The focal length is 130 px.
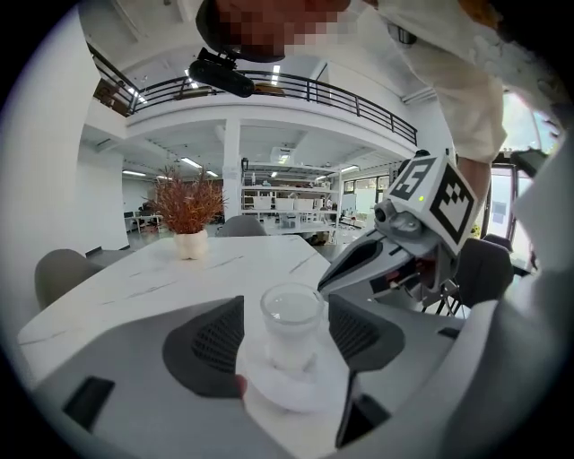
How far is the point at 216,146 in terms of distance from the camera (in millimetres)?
3335

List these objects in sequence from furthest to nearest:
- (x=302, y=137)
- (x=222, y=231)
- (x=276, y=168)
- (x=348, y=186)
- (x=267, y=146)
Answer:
(x=348, y=186) → (x=267, y=146) → (x=302, y=137) → (x=276, y=168) → (x=222, y=231)

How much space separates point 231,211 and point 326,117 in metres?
2.48

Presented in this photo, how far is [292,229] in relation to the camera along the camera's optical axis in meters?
2.68

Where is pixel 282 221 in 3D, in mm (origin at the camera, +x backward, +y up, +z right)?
(-2801, 171, -94)

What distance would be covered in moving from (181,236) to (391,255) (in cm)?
44.6

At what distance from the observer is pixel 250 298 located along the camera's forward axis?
216mm

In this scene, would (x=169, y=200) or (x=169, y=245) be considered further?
(x=169, y=245)

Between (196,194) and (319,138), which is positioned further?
(319,138)

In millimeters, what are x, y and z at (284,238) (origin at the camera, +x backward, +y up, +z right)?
(-605, -40, -12)

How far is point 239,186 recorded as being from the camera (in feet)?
7.23

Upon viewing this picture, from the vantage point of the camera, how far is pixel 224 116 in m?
1.78

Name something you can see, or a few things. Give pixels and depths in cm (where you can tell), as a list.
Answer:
- potted plant [189,223]: 31.6 cm
- clear cup [292,328]
- white dish [298,387]
- desk [179,269]: 28.4 cm

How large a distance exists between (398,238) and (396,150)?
13.951 ft

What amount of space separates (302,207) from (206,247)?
2.29m

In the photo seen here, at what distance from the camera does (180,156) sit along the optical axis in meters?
3.56

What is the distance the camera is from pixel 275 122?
2017 mm

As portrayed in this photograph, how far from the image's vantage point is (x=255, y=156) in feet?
14.05
